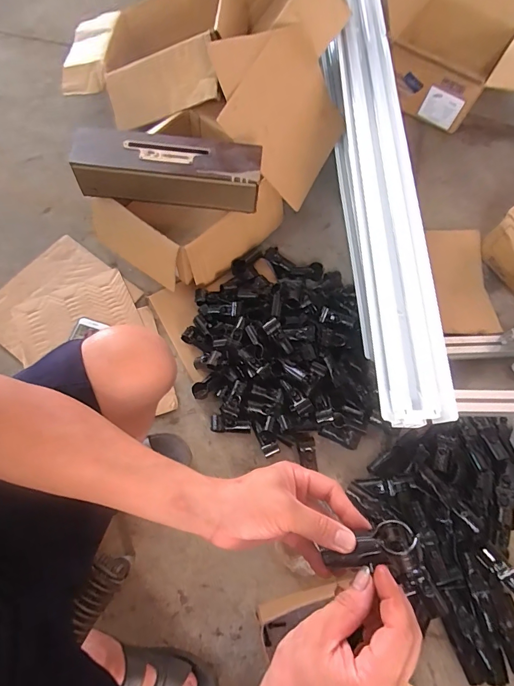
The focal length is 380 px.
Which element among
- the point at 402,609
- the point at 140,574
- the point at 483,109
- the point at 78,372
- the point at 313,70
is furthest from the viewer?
the point at 483,109

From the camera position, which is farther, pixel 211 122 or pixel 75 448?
pixel 211 122

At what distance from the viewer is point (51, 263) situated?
3.037 ft

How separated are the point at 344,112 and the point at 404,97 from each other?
0.325 m

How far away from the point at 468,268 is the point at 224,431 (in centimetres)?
75.2

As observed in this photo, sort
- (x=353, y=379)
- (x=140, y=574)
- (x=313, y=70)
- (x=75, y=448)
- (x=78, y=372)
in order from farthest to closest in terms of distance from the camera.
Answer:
(x=313, y=70) > (x=353, y=379) > (x=140, y=574) > (x=78, y=372) > (x=75, y=448)

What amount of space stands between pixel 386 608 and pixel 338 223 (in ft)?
3.119

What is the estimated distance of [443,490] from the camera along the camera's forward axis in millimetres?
702

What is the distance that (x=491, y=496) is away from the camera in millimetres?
738

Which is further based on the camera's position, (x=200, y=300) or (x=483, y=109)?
(x=483, y=109)

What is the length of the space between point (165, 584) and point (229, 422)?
0.325 m

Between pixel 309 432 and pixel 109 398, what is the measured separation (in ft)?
1.600

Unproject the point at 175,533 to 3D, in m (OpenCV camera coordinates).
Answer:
(-0.159, 0.369, 0.680)

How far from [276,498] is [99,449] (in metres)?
0.169

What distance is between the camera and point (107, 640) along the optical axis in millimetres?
551

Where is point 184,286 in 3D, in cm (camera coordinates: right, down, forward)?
(-18.2, -12.8, 92.7)

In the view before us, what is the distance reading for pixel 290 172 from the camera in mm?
943

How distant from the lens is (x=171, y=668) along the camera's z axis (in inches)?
22.43

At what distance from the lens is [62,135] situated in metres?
1.118

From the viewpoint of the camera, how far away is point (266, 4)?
1.211 metres

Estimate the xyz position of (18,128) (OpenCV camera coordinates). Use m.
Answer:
(-0.707, -0.617, 1.124)

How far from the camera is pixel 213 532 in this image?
32.5 cm

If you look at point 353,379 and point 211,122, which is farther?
point 211,122
